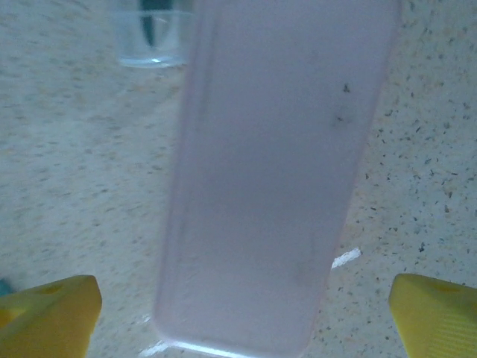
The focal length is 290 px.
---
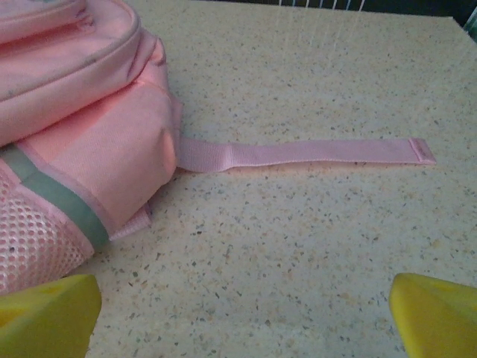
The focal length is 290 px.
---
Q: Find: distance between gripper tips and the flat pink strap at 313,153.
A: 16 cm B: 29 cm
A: A
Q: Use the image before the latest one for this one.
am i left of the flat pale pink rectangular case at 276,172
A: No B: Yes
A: B
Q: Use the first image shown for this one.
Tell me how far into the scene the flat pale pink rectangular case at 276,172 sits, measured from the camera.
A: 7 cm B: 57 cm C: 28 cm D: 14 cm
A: D
